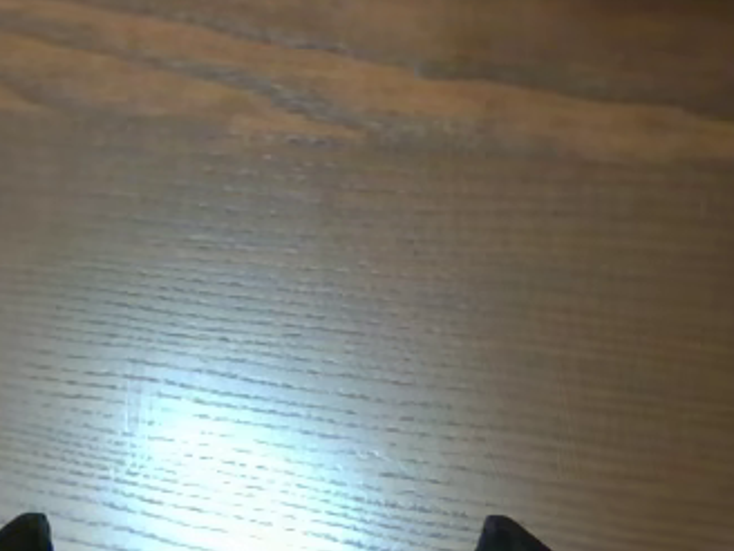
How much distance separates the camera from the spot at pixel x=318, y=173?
About 23.0 centimetres from the camera.
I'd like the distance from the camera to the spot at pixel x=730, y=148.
Depth: 22.4 centimetres.
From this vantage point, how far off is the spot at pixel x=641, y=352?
Close to 23.5 centimetres.
